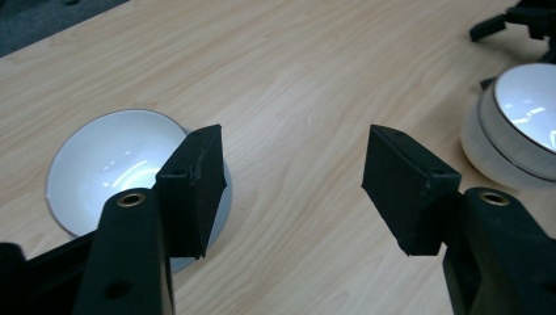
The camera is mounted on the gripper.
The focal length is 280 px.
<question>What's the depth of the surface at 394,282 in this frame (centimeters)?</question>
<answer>25.9 centimeters.</answer>
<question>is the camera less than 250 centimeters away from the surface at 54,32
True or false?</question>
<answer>True.</answer>
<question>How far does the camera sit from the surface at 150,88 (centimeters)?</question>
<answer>34.1 centimeters.</answer>
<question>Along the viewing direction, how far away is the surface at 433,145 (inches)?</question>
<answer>12.8 inches.</answer>
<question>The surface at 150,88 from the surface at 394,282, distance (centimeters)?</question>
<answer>33.7 centimeters.</answer>
